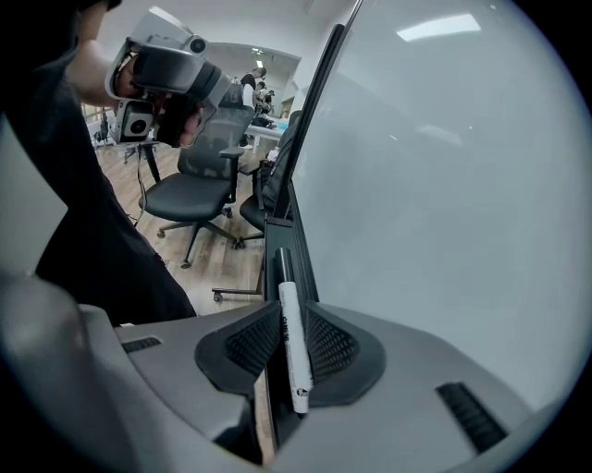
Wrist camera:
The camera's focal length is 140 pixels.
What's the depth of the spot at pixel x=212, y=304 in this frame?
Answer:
75.6cm
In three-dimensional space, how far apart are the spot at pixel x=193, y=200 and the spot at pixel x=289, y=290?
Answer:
81.4cm
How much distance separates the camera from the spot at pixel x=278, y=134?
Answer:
111.9cm
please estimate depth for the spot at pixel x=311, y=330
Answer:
9.4cm
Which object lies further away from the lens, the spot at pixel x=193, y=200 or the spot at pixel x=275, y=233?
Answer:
the spot at pixel x=193, y=200
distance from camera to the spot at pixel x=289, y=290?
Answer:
11.4cm
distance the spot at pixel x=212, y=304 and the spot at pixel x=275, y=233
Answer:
88.8cm
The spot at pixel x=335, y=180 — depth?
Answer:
12.5cm
